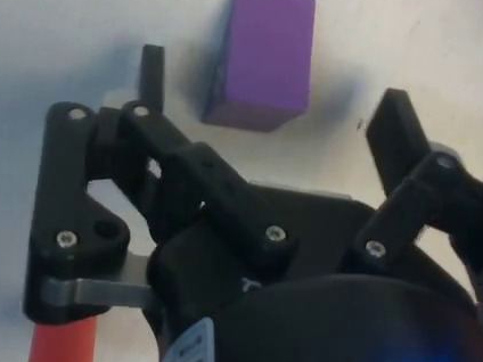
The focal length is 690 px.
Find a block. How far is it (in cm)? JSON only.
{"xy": [262, 56], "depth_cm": 23.2}
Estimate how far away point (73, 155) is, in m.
0.167
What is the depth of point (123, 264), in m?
0.151
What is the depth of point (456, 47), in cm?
25.3
